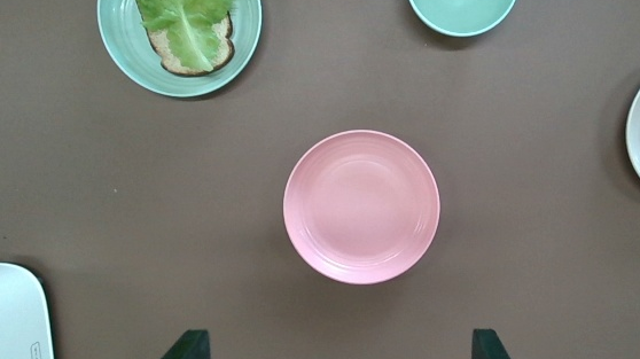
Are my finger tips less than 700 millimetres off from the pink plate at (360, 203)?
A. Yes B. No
A. Yes
